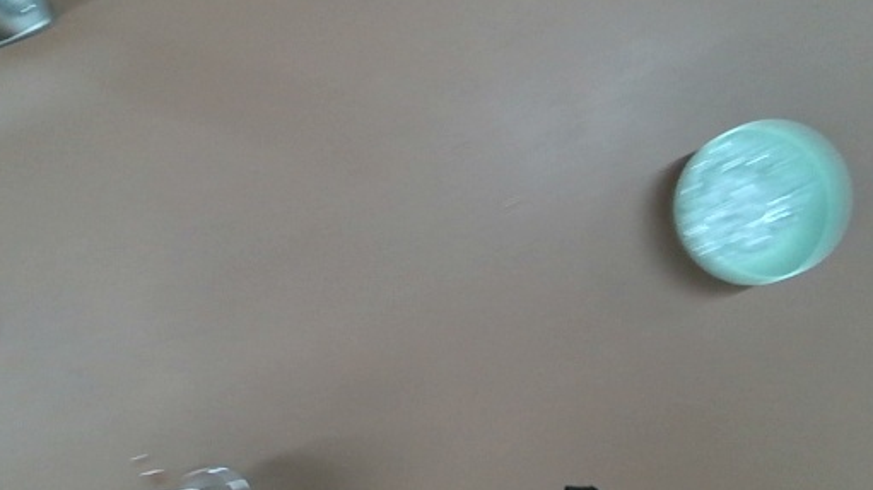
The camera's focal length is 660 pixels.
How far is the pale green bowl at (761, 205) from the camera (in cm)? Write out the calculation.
True size ~ 13.5 cm
Edge pixels: (727, 131), (798, 273)
Size in the image = sqrt((798 - 727)**2 + (273 - 131)**2) = 159 px
Depth = focal length * true size / size in the image = 660 * 13.5 / 159 = 56.0 cm
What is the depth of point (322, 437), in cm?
61.9
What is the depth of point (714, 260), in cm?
56.7
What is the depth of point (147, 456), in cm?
62.3
